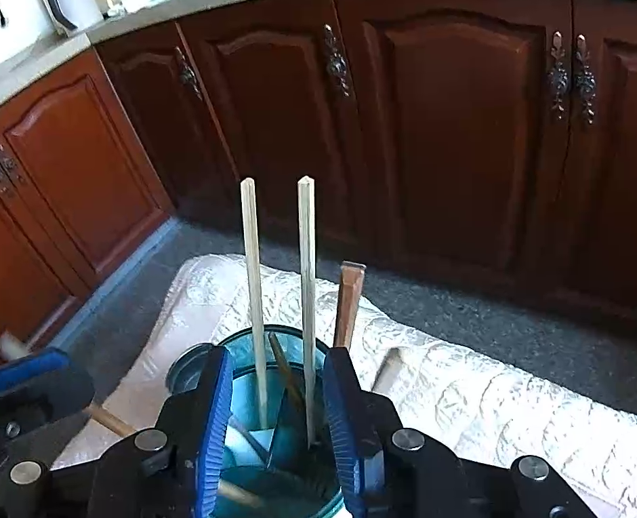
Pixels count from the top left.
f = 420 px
* **the surface at column 305, row 247 camera distance:** 19.5 centimeters.
* **d(the surface at column 101, row 29, the surface at column 530, row 190):** 112.0 centimeters.
* **the surface at column 240, row 266 or the surface at column 494, row 200 nearer camera:** The surface at column 240, row 266.
* **which nearer the surface at column 530, row 190 vs the surface at column 263, row 254:** The surface at column 530, row 190.
* **Euclidean distance the surface at column 240, row 266 to the surface at column 305, row 247:** 24.0 centimeters.
* **viewer distance to the surface at column 6, row 419:** 10.4 centimeters.
* **range to the surface at column 101, row 29:** 90.6 centimeters.
